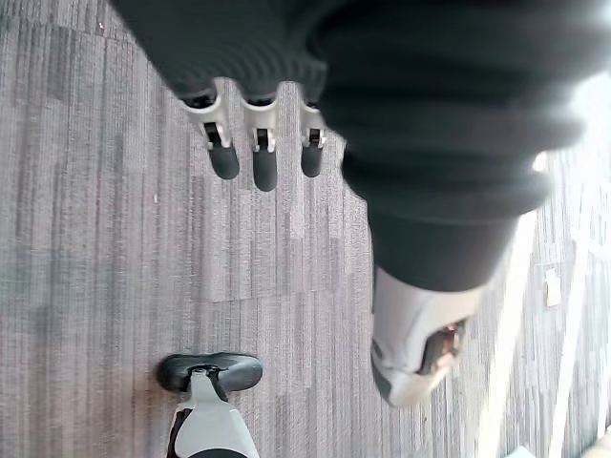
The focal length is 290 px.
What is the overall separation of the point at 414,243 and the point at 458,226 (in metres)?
0.01

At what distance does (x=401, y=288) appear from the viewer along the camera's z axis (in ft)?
0.25

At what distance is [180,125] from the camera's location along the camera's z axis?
56.8 centimetres

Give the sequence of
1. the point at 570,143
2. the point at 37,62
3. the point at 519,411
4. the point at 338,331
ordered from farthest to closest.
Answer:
the point at 519,411, the point at 338,331, the point at 37,62, the point at 570,143

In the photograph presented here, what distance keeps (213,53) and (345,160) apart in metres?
0.04

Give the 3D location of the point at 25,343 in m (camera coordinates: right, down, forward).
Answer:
(-0.457, 0.168, 0.456)

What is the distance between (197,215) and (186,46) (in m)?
0.54

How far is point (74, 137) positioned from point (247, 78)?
0.58m

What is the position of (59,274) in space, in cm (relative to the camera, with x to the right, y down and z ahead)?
(-42.0, 6.1, 48.0)

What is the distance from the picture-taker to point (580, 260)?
149.1 cm

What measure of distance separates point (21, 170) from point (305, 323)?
0.58 metres

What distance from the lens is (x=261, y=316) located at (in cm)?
62.1

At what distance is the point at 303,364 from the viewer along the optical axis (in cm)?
66.3

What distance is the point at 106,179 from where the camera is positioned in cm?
51.4

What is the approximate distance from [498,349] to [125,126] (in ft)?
4.36

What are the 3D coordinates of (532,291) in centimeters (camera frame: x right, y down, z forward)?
(92.0, 22.9, 122.7)

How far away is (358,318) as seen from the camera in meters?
0.74

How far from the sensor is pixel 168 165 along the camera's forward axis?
0.56 m

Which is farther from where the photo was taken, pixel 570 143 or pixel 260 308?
pixel 260 308

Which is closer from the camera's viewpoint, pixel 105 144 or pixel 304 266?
pixel 105 144

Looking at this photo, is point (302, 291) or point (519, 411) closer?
point (302, 291)

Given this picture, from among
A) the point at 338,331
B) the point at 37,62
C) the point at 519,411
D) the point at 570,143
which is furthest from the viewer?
the point at 519,411

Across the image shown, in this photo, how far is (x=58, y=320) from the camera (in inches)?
18.78
